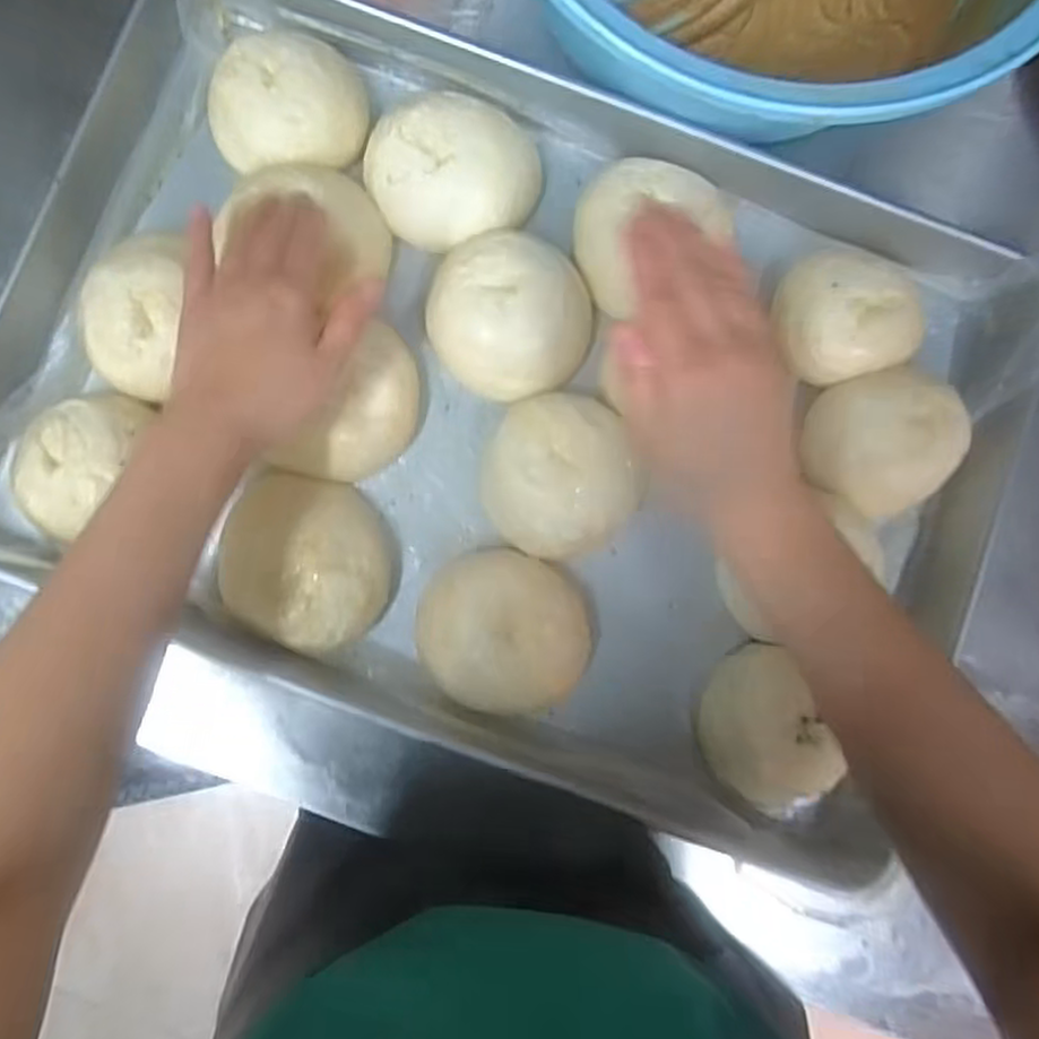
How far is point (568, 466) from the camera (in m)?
0.47
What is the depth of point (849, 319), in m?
0.48
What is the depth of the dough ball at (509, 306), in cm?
49.4
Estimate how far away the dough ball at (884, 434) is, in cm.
49.7
